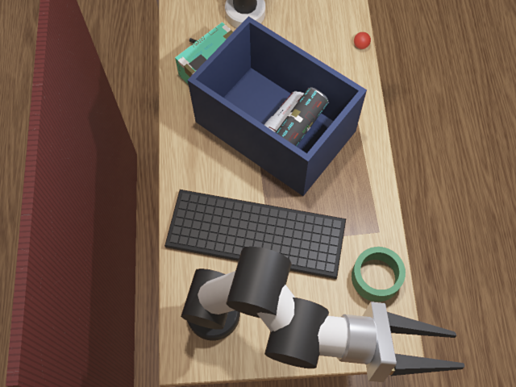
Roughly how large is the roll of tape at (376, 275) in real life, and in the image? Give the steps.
True span ≈ 10.7 cm
Edge pixels: (363, 296), (393, 251)
Apparent span = √((393 - 363)² + (296 - 251)²) = 54 px
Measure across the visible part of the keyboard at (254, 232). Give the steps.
True span ≈ 35.6 cm
Edge pixels: (172, 217), (341, 248)
Apparent span = √((341 - 172)² + (248 - 217)²) = 172 px
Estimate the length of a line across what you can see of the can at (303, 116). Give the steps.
True span ≈ 5.1 cm
Edge pixels: (292, 108), (313, 123)
Apparent span = √((313 - 292)² + (123 - 108)²) = 26 px
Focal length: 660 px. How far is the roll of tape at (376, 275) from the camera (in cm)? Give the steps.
Depth = focal length · true span / apparent span = 660 · 10.7 / 54 = 130.8 cm
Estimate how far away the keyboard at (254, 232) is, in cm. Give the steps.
Depth = focal length · true span / apparent span = 660 · 35.6 / 172 = 136.6 cm
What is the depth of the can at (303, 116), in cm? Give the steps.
Depth = focal length · true span / apparent span = 660 · 5.1 / 26 = 129.5 cm
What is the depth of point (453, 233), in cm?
227.6
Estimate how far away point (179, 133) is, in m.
1.468
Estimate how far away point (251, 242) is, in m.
1.347
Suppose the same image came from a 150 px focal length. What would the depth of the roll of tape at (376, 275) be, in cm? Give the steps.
Depth = focal length · true span / apparent span = 150 · 10.7 / 54 = 29.7 cm
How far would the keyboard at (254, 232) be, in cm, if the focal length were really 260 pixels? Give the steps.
Depth = focal length · true span / apparent span = 260 · 35.6 / 172 = 53.8 cm
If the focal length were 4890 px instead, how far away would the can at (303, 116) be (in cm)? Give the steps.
Depth = focal length · true span / apparent span = 4890 · 5.1 / 26 = 959.2 cm
